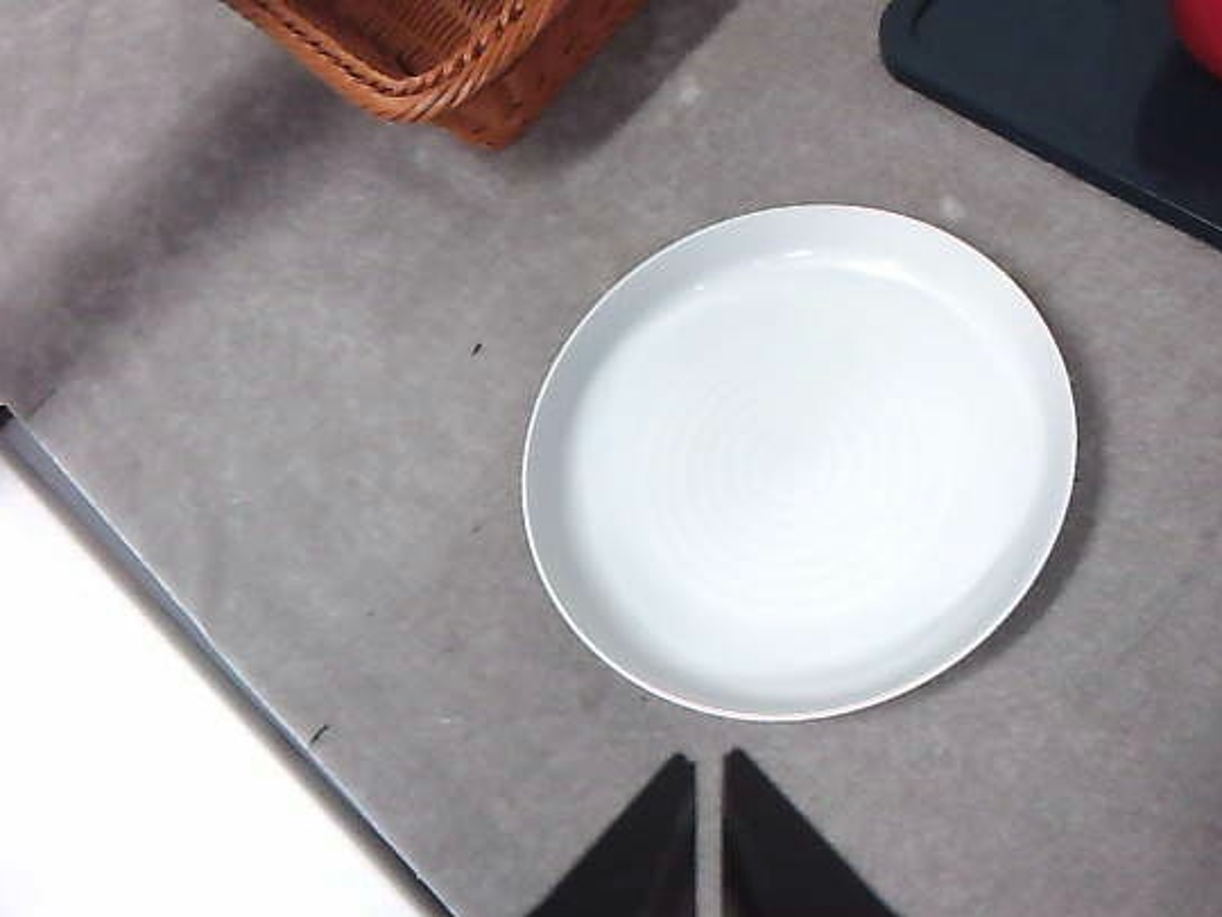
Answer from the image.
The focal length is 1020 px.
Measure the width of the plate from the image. 18.7 centimetres
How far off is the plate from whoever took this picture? 35.4 centimetres
